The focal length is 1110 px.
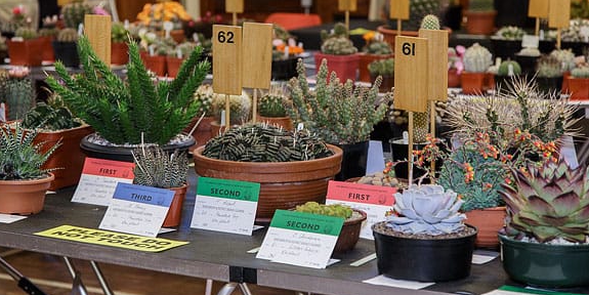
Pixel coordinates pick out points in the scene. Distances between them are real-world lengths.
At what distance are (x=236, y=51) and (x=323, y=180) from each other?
53 centimetres

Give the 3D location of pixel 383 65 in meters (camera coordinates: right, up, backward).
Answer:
(0.40, 0.37, -4.97)

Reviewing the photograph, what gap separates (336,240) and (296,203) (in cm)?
41

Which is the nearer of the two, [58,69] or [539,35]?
[58,69]

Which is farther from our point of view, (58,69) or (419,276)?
(58,69)

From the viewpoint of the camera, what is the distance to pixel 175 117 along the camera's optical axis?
3.09 m

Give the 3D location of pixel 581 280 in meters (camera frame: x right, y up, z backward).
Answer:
(0.58, -0.27, -2.25)

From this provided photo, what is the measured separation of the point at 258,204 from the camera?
2.81 m

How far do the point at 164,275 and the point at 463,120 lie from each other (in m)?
2.81

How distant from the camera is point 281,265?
244 centimetres

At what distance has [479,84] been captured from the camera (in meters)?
5.01

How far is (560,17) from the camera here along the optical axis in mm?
5017

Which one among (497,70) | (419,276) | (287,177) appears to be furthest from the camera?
(497,70)

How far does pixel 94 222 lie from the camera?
9.36ft

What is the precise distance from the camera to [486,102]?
295 centimetres

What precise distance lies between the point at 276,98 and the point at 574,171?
5.69 ft

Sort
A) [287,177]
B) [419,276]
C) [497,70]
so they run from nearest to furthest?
[419,276] → [287,177] → [497,70]

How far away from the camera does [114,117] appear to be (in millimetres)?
3099

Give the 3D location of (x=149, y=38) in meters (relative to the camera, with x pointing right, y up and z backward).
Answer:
(-0.74, 0.56, -5.69)

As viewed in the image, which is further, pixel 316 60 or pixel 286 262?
pixel 316 60

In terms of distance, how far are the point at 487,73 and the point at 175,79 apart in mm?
2219

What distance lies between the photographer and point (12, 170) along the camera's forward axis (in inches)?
116

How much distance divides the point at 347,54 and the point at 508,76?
2.60ft
